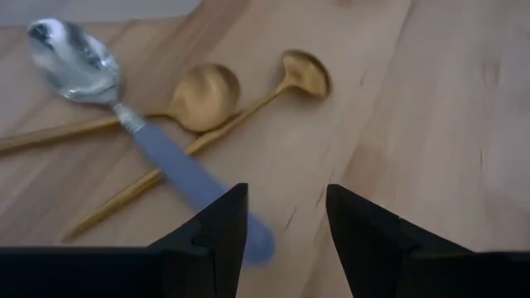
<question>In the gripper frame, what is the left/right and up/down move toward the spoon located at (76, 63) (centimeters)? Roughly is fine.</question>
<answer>It's 11cm left and 5cm up.</answer>
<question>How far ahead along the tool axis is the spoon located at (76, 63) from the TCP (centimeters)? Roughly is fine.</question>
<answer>About 4cm, forward only.</answer>
